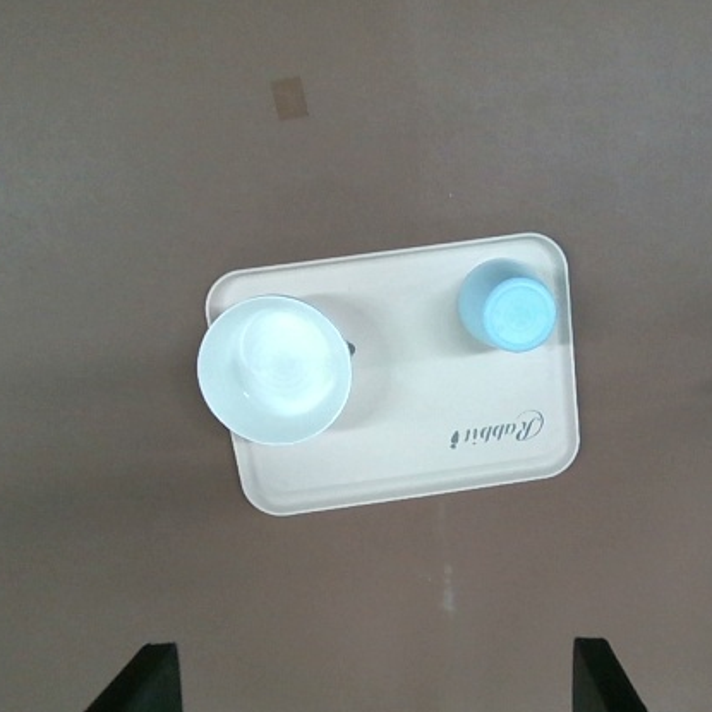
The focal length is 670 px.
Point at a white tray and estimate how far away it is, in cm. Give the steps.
Location: (448, 412)
Edge pixels: (381, 253), (413, 497)
Span in pixels = sqrt((413 - 381)**2 + (497 - 253)**2) = 246 px
Actual span ~ 22.1 cm
Depth = focal length * actual span / span in pixels = 670 * 22.1 / 246 = 60.2 cm
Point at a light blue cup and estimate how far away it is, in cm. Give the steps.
Location: (506, 307)
Edge pixels: (489, 343), (526, 269)
Span in pixels = sqrt((526 - 489)**2 + (343 - 269)**2) = 83 px
Actual span ~ 6.1 cm
Depth = focal length * actual span / span in pixels = 670 * 6.1 / 83 = 49.2 cm
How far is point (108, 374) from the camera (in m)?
0.571
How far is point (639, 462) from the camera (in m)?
0.626
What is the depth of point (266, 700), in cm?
66.2
